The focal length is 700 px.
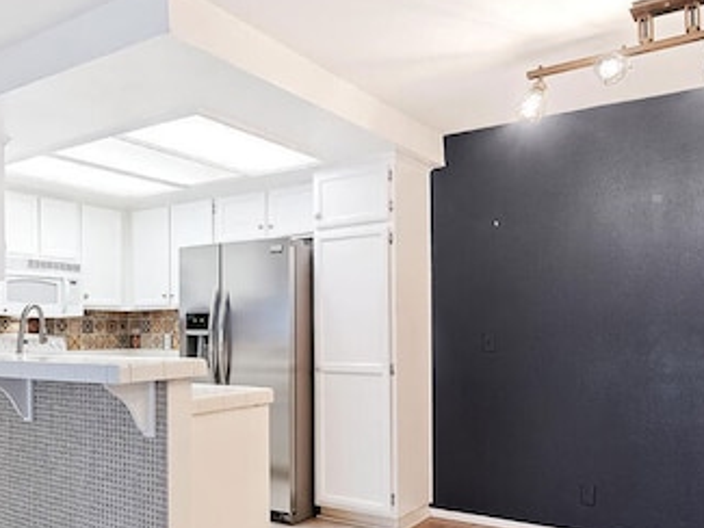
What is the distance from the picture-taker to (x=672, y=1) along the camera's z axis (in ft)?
9.75

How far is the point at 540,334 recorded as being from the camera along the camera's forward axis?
14.1ft

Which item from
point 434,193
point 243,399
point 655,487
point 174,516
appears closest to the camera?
point 174,516

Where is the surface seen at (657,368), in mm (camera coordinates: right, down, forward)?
(1570, 570, 3986)

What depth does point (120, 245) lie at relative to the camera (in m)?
5.56

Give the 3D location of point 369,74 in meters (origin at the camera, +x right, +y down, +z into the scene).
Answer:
(0.06, -0.90, 3.54)

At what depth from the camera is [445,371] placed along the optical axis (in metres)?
4.58

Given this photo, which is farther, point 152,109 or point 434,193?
point 434,193

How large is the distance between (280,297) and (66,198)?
1.96 meters

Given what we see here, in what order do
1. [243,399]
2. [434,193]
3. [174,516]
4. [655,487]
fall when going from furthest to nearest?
[434,193] > [655,487] > [243,399] > [174,516]

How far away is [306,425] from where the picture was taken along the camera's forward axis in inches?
173

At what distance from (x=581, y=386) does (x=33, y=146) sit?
333cm

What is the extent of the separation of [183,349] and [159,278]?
92 cm

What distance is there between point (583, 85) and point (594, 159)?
51cm

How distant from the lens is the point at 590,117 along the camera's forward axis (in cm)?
429

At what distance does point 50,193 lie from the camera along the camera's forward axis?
16.1ft

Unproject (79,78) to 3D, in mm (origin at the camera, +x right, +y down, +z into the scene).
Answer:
(-1119, -759, 2795)

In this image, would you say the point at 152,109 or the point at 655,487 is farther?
the point at 655,487

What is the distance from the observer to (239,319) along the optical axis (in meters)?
4.48

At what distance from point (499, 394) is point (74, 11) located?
124 inches

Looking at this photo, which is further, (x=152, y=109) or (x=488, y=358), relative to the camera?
(x=488, y=358)

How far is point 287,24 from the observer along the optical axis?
293 centimetres

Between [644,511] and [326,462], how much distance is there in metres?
1.75
